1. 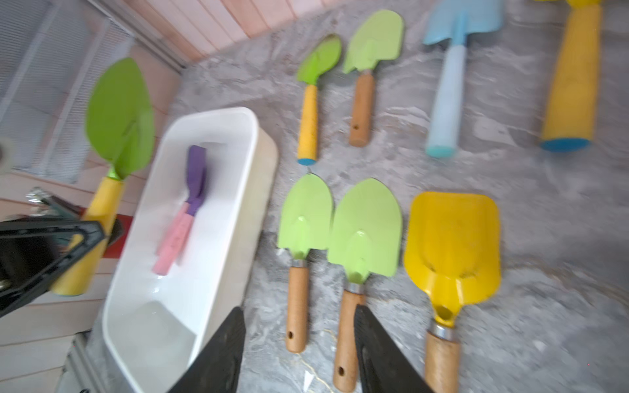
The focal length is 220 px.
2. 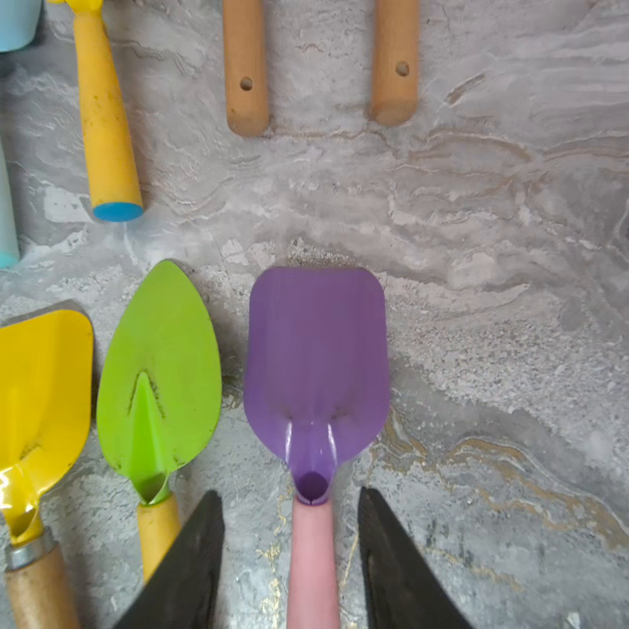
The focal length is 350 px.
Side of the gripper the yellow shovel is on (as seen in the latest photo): left
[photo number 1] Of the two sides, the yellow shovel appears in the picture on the right.
